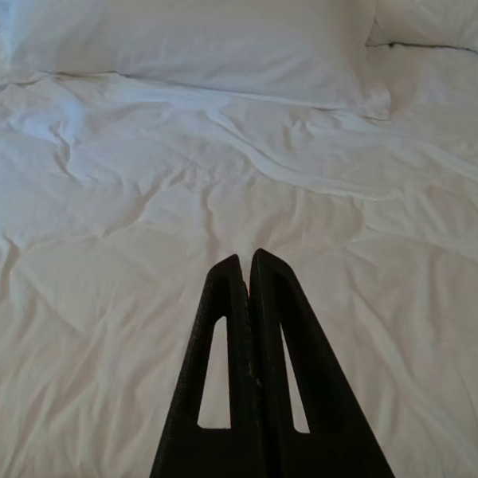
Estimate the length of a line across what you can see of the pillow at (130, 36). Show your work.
True size: about 74.3 cm
Opposite edges: (2, 25), (366, 58)
Size in pixels = sqrt((366 - 2)^2 + (58 - 25)^2) = 365 px
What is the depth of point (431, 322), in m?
0.54
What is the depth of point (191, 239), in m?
0.65
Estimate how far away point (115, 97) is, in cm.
97.1
